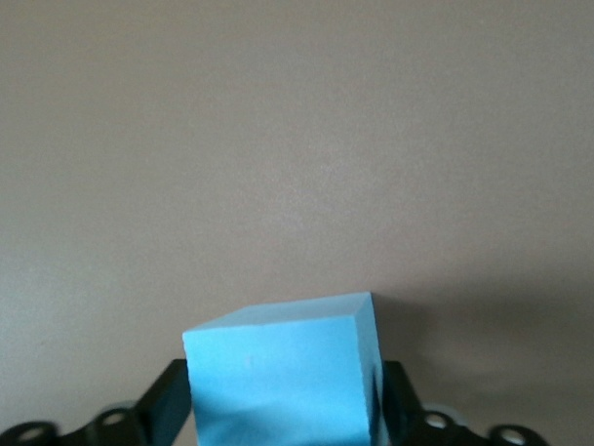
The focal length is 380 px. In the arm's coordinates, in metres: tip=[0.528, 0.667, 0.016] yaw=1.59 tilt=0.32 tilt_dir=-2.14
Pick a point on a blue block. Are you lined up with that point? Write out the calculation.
Blue block: at (283, 370)
Where the gripper would land: (289, 373)
Offset right in the picture ~ 0.012 m
Offset up in the picture ~ 0.014 m
Picture right, in the arm's axes = (cos(yaw), sin(yaw)) = (cos(1.59), sin(1.59)) = (-0.019, 1.000)
Picture up, in the arm's axes = (-sin(yaw), cos(yaw)) = (-1.000, -0.019)
Move = offset right * picture right + offset up * picture up = 0.012 * (-0.019, 1.000) + 0.014 * (-1.000, -0.019) = (-0.014, 0.012) m
Goal = tip + move = (0.528, 0.667) + (-0.014, 0.012) = (0.514, 0.679) m
Length of the move = sqrt((-0.014)**2 + 0.012**2) = 0.018 m
Lined up (within 0.02 m)? 0.018 < 0.02, so yes
